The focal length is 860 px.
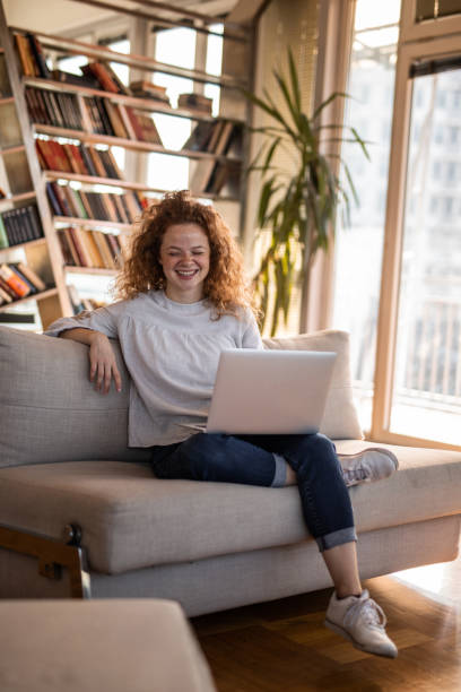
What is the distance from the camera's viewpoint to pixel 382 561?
8.04 feet

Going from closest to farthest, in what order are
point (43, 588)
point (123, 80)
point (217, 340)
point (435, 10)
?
point (43, 588), point (217, 340), point (435, 10), point (123, 80)

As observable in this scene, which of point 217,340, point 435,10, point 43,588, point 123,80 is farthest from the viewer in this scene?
point 123,80

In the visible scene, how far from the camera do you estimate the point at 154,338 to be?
2.40 metres

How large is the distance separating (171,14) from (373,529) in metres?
4.20

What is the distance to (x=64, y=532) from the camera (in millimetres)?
1877

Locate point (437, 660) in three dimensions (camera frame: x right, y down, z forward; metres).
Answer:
(0.49, 0.75, 2.04)

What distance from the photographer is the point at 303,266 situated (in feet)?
15.2

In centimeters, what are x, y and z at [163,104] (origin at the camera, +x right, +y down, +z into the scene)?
(-40, -142, 505)

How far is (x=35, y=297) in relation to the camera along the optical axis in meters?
4.59

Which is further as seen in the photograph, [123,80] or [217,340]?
[123,80]

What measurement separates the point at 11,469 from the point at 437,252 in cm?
332

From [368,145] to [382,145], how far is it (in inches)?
3.4

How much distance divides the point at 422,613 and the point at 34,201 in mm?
3140

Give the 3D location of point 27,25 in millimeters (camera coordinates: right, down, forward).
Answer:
(-1333, -2105, 5637)

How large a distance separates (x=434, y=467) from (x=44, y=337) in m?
1.18

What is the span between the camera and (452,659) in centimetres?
205

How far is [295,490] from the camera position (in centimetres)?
216

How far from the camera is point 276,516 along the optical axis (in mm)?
2080

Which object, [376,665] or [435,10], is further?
[435,10]

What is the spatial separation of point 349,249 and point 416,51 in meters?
1.16

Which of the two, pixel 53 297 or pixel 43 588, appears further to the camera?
pixel 53 297

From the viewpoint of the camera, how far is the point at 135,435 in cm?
238
